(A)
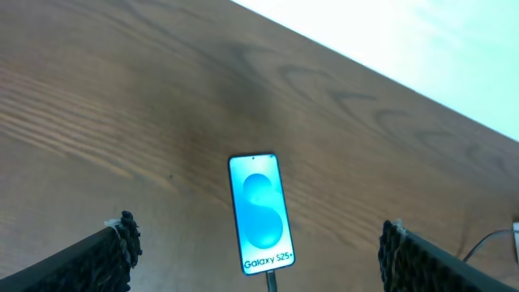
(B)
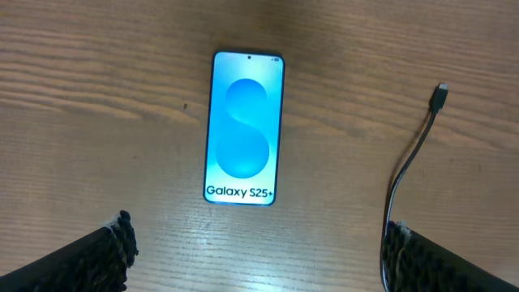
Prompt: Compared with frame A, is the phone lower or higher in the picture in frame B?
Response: higher

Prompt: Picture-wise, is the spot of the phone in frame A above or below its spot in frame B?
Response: below

